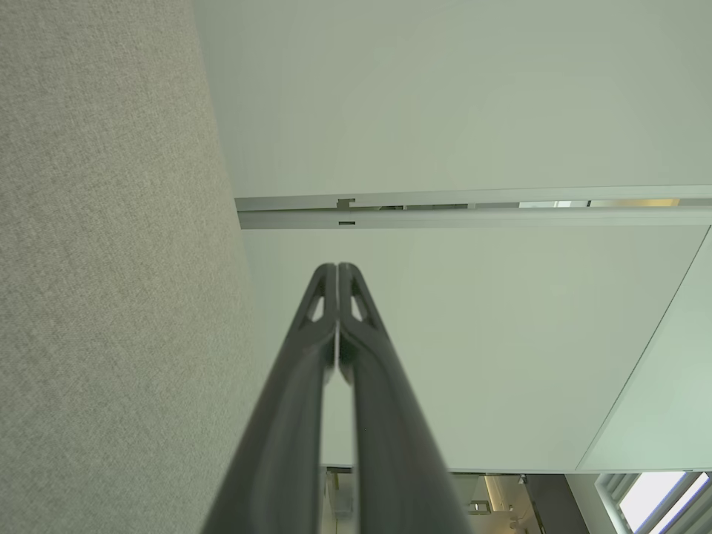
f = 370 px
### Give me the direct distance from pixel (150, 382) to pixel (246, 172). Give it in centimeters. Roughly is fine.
52

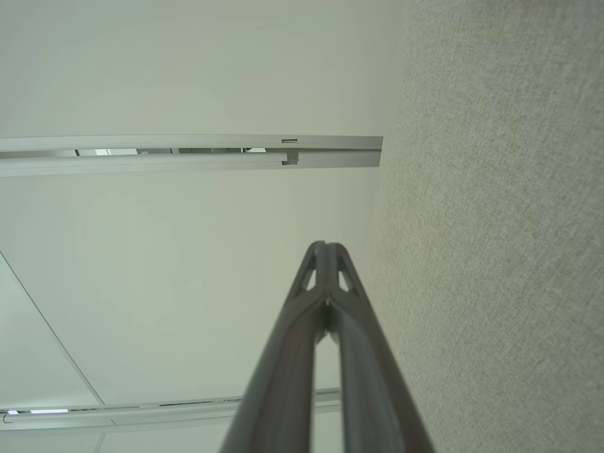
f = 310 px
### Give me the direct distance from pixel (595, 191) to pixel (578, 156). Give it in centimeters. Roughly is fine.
2

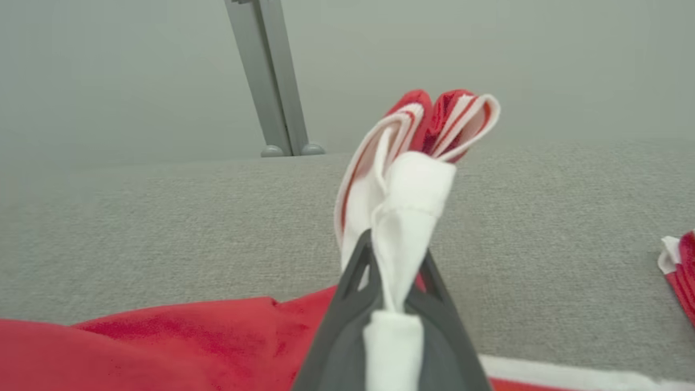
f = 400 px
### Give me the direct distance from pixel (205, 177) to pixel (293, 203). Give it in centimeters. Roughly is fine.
11

